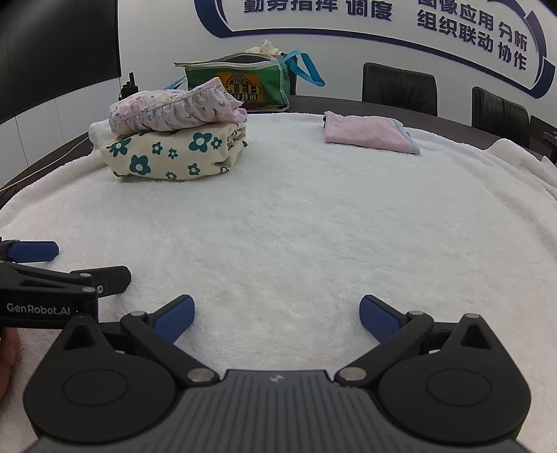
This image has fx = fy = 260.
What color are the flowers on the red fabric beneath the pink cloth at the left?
The fabric is cream, not red; its flowers are dark teal.

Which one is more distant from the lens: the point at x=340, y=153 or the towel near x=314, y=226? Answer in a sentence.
Of the pair the point at x=340, y=153 and the towel near x=314, y=226, the one farther out is the point at x=340, y=153.

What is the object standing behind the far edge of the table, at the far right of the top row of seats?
A black chair.

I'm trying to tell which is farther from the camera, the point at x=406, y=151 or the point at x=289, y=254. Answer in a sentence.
Of the point at x=406, y=151 and the point at x=289, y=254, the one farther from the camera is the point at x=406, y=151.

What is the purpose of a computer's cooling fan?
It moves air through the computer to carry heat away from its components.

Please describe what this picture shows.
A robot gripper is positioned over a table covered with a white cloth, on which folded fabrics and a green bag rest, with black chairs and a wall bearing Chinese lettering behind.

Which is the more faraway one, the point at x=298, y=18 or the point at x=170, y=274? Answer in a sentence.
In this photo, of the point at x=298, y=18 and the point at x=170, y=274, the more distant one is the point at x=298, y=18.

